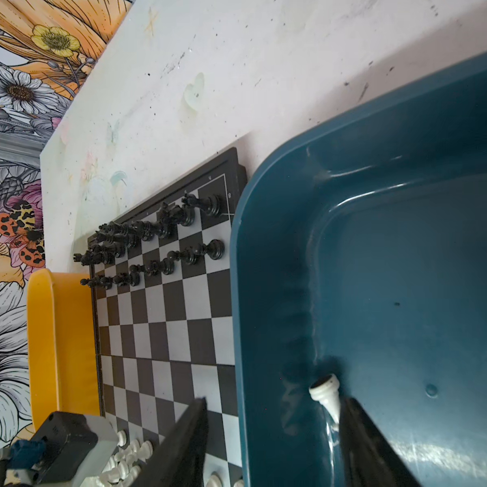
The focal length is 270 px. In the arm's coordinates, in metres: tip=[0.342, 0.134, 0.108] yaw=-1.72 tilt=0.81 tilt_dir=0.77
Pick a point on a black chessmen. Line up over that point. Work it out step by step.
Black chessmen: at (208, 203)
Going straight down, the gripper lands at: (367, 344)
Error right in the image ≈ -0.118 m
Error up in the image ≈ 0.090 m
Image right, in the arm's axes = (cos(yaw), sin(yaw)) = (cos(-1.72), sin(-1.72)) = (-0.149, -0.989)
Image up, in the arm's axes = (-sin(yaw), cos(yaw)) = (0.989, -0.149)
Move = error right × image right + error up × image up = -0.118 × (-0.149, -0.989) + 0.090 × (0.989, -0.149) = (0.107, 0.103) m
Goal = tip + move = (0.342, 0.134) + (0.107, 0.103) = (0.449, 0.237) m
Distance to move = √(0.107² + 0.103²) = 0.149 m
Already lined up (within 0.02 m)? 0.149 ≥ 0.02, so no
